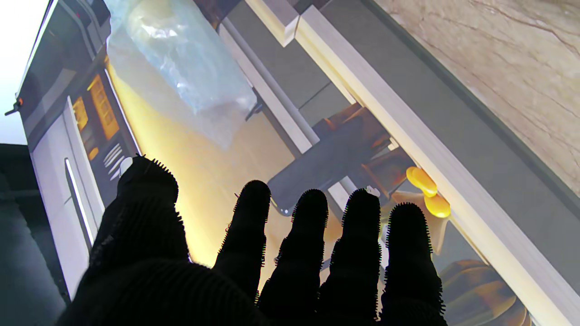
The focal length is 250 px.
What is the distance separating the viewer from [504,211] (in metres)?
0.37

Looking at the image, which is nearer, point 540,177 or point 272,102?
point 540,177

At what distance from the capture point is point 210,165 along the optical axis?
0.57 m

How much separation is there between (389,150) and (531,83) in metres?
0.20

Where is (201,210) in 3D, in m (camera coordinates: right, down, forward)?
(-0.189, 0.091, 0.571)

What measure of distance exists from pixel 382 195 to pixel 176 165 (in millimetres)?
478

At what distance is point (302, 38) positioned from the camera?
0.52 meters

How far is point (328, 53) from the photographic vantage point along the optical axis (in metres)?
0.49

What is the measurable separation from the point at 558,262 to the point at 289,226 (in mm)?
407

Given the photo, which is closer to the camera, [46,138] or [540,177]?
[540,177]

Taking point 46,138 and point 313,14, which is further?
point 46,138

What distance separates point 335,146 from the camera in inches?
18.54

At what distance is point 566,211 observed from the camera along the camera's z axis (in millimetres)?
348

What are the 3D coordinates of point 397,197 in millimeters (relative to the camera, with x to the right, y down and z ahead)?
(195, 44, 424)

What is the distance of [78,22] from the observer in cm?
92.2

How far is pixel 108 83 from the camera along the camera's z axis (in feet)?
2.65

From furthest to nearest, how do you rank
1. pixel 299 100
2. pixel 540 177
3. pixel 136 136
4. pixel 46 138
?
pixel 46 138 > pixel 136 136 > pixel 299 100 > pixel 540 177

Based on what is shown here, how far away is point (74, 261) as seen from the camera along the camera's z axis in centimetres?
80.6

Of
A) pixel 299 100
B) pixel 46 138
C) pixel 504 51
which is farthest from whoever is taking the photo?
pixel 46 138

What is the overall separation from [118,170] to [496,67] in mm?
899

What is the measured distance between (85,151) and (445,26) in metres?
1.03

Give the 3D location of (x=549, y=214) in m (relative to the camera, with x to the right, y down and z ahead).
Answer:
(0.388, 0.063, 0.354)

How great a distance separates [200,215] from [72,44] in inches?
36.17
